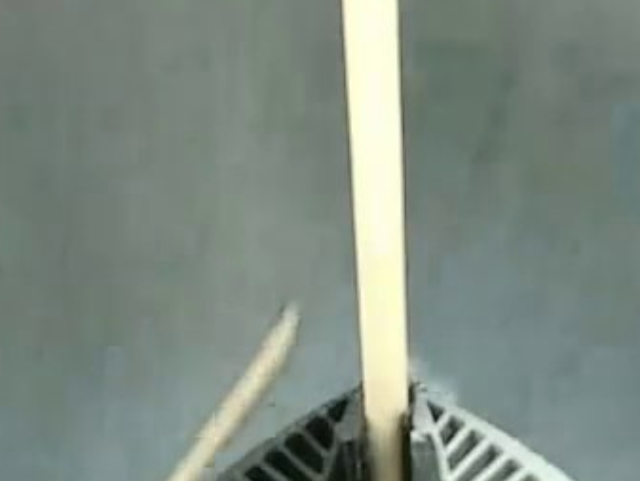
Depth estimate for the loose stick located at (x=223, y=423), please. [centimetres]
34.0cm from the camera.
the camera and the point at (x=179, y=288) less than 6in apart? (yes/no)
no
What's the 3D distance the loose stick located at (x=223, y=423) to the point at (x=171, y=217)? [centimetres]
That's roughly 8.7cm.
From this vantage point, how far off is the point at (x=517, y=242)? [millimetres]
The camera is 308mm from the point at (x=517, y=242).
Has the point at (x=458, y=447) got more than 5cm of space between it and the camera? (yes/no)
yes
